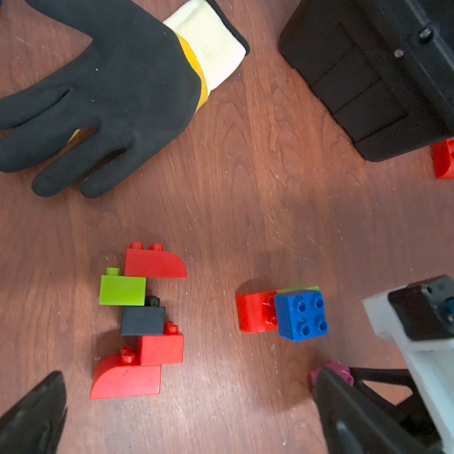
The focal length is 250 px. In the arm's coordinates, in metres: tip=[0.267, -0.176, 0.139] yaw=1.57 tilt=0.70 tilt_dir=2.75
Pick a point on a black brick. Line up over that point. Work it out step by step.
Black brick: pixel (142, 321)
Where the gripper would land: (153, 329)
Gap right in the image: about -0.008 m
Gap up in the image: about 0.006 m
Image right, in the arm's axes = (cos(yaw), sin(yaw)) = (cos(1.57), sin(1.57)) = (0.001, 1.000)
Image up, in the arm's axes = (-sin(yaw), cos(yaw)) = (-1.000, 0.001)
Move = gap right * image right + gap up * image up = -0.008 * (0.001, 1.000) + 0.006 * (-1.000, 0.001) = (-0.006, -0.008) m
Target = tip + move = (0.267, -0.176) + (-0.006, -0.008) = (0.261, -0.184) m
Distance to move = sqrt((-0.006)^2 + (-0.008)^2) = 0.010 m
Lined up already (within 0.02 m)? 0.010 < 0.02, so yes
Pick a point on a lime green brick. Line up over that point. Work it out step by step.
Lime green brick: pixel (122, 291)
Where the gripper would land: (153, 329)
Gap right in the image: about -0.023 m
Gap up in the image: about 0.026 m
Image right, in the arm's axes = (cos(yaw), sin(yaw)) = (cos(1.57), sin(1.57)) = (0.001, 1.000)
Image up, in the arm's axes = (-sin(yaw), cos(yaw)) = (-1.000, 0.001)
Move = gap right * image right + gap up * image up = -0.023 * (0.001, 1.000) + 0.026 * (-1.000, 0.001) = (-0.026, -0.023) m
Target = tip + move = (0.267, -0.176) + (-0.026, -0.023) = (0.241, -0.199) m
Distance to move = sqrt((-0.026)^2 + (-0.023)^2) = 0.035 m
Lined up already (within 0.02 m)? 0.035 >= 0.02, so no
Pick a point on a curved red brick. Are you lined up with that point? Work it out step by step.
Curved red brick: pixel (156, 265)
Where the gripper would land: (153, 329)
Gap right in the image: about 0.001 m
Gap up in the image: about 0.044 m
Image right, in the arm's axes = (cos(yaw), sin(yaw)) = (cos(1.57), sin(1.57)) = (0.001, 1.000)
Image up, in the arm's axes = (-sin(yaw), cos(yaw)) = (-1.000, 0.001)
Move = gap right * image right + gap up * image up = 0.001 * (0.001, 1.000) + 0.044 * (-1.000, 0.001) = (-0.044, 0.001) m
Target = tip + move = (0.267, -0.176) + (-0.044, 0.001) = (0.223, -0.175) m
Distance to move = sqrt((-0.044)^2 + 0.001^2) = 0.044 m
Lined up (within 0.02 m)? 0.044 >= 0.02, so no
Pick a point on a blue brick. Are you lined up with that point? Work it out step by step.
Blue brick: pixel (301, 315)
Where the gripper would land: (153, 329)
Gap right in the image: about 0.108 m
Gap up in the image: about 0.008 m
Image right, in the arm's axes = (cos(yaw), sin(yaw)) = (cos(1.57), sin(1.57)) = (0.001, 1.000)
Image up, in the arm's axes = (-sin(yaw), cos(yaw)) = (-1.000, 0.001)
Move = gap right * image right + gap up * image up = 0.108 * (0.001, 1.000) + 0.008 * (-1.000, 0.001) = (-0.008, 0.108) m
Target = tip + move = (0.267, -0.176) + (-0.008, 0.108) = (0.259, -0.068) m
Distance to move = sqrt((-0.008)^2 + 0.108^2) = 0.108 m
Lined up (within 0.02 m)? 0.108 >= 0.02, so no
